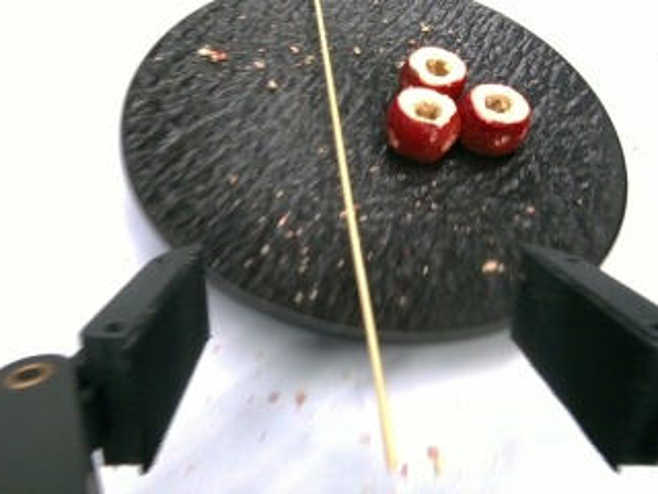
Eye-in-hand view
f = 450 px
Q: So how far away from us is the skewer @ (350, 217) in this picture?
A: The camera is 0.171 metres from the skewer @ (350, 217).
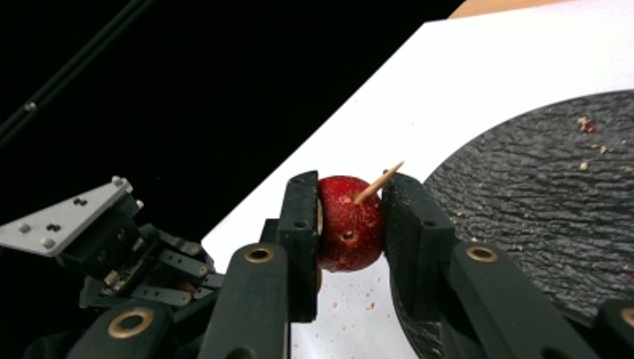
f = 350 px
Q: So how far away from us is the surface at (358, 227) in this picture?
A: The camera is 0.098 metres from the surface at (358, 227).
